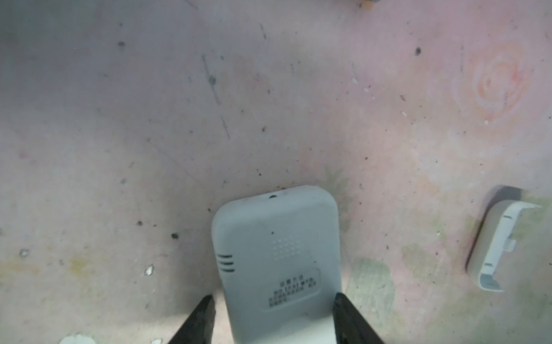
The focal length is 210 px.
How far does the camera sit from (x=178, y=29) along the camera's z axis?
78 millimetres

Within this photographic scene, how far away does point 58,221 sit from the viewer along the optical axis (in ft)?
0.25

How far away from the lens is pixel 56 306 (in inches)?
3.18

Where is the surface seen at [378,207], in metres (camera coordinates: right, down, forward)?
(0.055, 0.018, 0.111)

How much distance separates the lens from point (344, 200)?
0.11 m

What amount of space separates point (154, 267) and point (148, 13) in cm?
9.3

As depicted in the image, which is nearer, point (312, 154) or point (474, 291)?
point (312, 154)

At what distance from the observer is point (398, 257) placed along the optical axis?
0.12 m

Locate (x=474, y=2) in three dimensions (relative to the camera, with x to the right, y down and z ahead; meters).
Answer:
(0.093, -0.075, 0.105)

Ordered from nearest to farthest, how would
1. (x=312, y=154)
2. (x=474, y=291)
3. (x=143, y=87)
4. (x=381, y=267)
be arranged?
(x=143, y=87)
(x=312, y=154)
(x=381, y=267)
(x=474, y=291)

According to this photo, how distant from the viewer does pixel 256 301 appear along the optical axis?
8.4cm

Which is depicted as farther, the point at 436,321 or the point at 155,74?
the point at 436,321

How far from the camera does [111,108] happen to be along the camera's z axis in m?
0.08

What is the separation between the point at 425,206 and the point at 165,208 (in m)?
0.14

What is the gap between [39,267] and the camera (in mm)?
77

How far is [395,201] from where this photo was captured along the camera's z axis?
113 millimetres

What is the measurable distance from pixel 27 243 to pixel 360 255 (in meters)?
0.15

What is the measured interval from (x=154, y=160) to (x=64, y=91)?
0.114 feet

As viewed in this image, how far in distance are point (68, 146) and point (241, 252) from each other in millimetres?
74

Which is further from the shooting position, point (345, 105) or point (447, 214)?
point (447, 214)

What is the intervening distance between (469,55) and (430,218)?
81 mm

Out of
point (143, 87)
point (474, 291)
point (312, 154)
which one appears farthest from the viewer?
point (474, 291)

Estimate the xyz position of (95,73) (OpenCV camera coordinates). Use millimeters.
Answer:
(-63, -32, 74)
